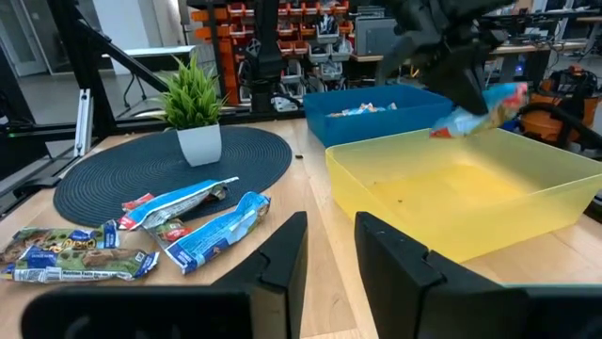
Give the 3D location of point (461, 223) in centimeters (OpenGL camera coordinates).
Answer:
(13.9, -4.6, -26.5)

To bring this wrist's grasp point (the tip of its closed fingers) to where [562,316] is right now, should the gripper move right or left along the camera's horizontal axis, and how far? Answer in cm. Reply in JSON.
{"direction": "right", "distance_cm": 2.0}

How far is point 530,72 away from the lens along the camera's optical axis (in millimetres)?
3398

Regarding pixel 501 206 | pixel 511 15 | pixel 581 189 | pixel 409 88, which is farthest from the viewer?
pixel 511 15

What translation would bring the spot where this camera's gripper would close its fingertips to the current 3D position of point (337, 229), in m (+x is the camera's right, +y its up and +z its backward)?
(0.029, -0.048, -0.237)

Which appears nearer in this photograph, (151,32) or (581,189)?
(581,189)

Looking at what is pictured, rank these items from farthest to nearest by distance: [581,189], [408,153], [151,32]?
[151,32], [408,153], [581,189]

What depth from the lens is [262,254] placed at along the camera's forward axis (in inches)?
2.79

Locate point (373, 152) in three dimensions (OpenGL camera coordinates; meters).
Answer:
(0.098, 0.026, -0.417)

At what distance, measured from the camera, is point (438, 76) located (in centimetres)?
34.0

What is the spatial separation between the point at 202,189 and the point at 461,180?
35.2cm

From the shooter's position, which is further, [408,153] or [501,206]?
[408,153]

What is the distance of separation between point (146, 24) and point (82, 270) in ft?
18.026

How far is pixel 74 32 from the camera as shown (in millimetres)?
584

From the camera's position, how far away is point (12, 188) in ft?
1.501

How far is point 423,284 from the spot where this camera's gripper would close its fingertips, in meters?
0.052

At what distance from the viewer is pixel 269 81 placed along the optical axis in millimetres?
697

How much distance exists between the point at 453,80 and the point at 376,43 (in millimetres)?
2074

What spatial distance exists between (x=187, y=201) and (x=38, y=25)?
19.518 feet

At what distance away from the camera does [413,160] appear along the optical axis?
0.441 meters

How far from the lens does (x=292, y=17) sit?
2181 millimetres

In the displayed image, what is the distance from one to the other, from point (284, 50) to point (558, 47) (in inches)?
91.74

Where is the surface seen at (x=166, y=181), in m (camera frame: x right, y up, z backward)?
(-0.208, -0.015, -0.463)

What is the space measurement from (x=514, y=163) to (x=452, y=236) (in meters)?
0.217

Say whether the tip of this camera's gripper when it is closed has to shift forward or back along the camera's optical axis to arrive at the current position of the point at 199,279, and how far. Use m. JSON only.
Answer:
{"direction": "forward", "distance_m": 0.178}

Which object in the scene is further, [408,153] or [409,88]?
[409,88]

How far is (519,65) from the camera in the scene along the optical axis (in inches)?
135.26
